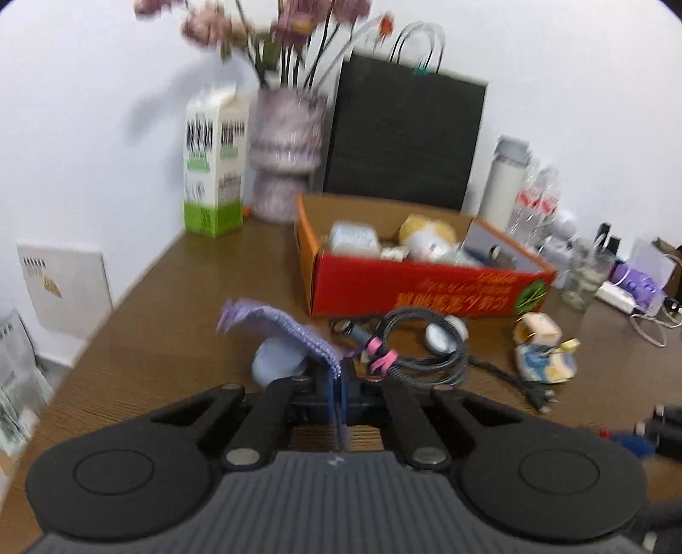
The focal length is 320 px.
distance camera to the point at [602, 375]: 0.283 m
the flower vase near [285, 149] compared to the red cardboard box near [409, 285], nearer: the red cardboard box
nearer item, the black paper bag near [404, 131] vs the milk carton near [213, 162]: the milk carton
